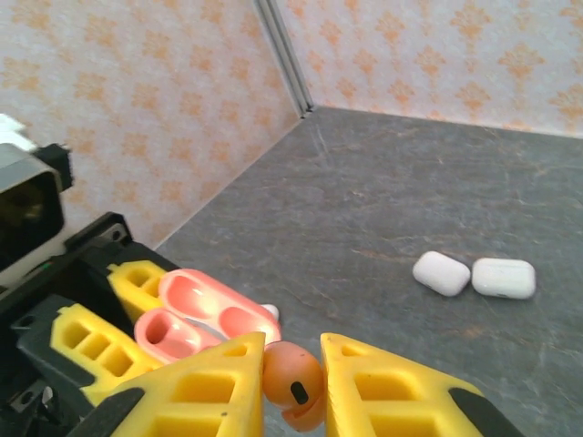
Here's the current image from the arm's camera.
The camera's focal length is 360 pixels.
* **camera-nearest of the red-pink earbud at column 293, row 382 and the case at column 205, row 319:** The red-pink earbud
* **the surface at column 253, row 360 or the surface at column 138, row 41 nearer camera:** The surface at column 253, row 360
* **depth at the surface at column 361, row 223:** 54.0 cm
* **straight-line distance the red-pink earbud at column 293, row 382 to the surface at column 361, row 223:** 47.0 cm
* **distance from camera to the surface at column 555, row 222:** 42.2 cm
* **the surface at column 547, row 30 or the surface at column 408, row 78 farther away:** The surface at column 408, row 78
